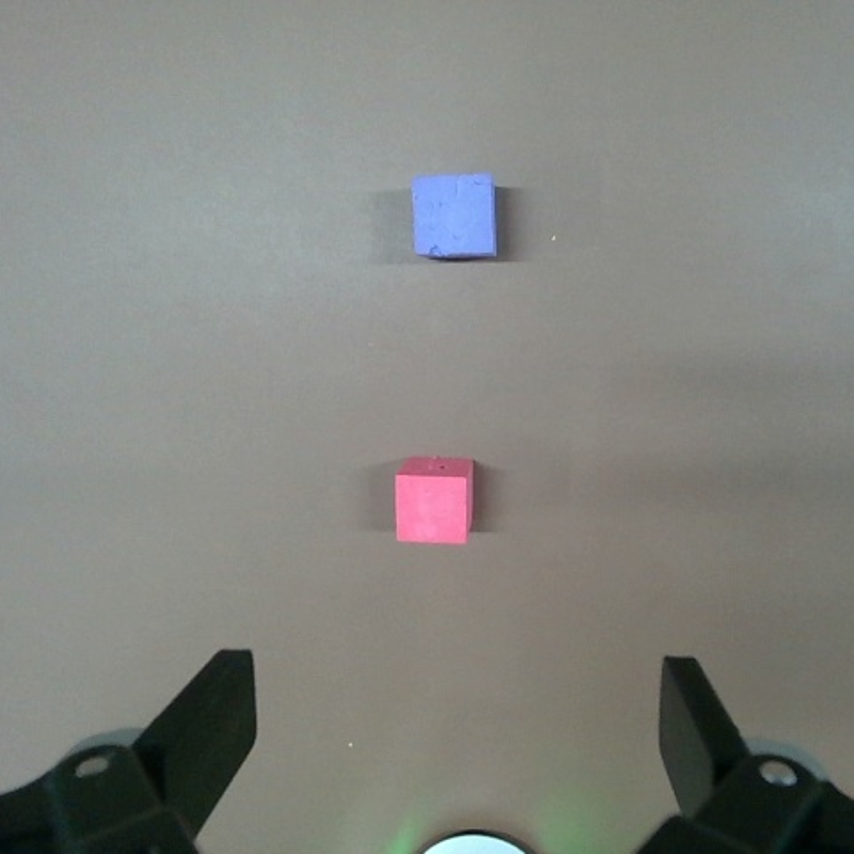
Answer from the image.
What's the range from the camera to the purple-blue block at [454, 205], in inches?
It's 20.7 inches away.

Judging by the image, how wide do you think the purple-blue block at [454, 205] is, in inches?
It's about 2.4 inches across.

